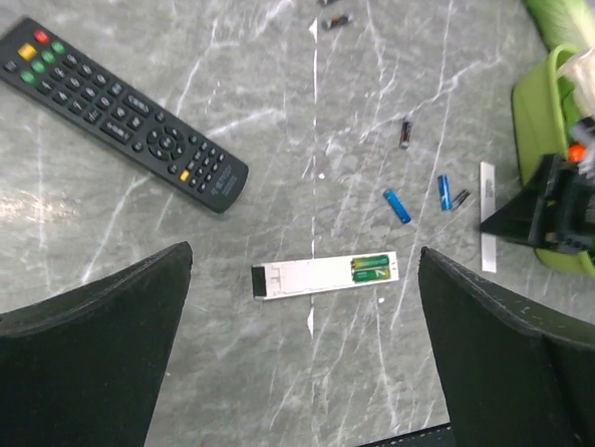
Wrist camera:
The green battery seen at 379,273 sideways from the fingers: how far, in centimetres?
right: 6.3
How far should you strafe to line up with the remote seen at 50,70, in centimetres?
left: 17.8
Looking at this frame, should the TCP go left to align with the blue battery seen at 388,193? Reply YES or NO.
NO
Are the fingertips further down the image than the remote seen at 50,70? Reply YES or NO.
YES
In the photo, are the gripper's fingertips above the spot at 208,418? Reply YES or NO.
YES
